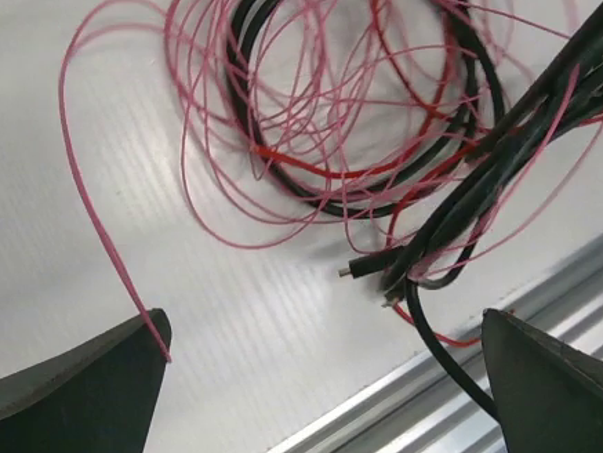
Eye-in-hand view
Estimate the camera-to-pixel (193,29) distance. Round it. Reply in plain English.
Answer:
Depth: 26 centimeters.
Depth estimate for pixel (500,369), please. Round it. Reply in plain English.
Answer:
Looks like 13 centimeters.
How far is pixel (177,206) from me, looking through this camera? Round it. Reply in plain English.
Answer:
26 centimeters from the camera.
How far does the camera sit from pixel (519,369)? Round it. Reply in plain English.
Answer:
The camera is 12 centimeters from pixel (519,369).
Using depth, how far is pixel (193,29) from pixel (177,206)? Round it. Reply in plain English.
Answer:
Looks like 8 centimeters.
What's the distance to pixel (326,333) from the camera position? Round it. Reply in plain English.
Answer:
29 centimeters, roughly.
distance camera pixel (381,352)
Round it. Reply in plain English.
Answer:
About 31 centimeters from the camera.
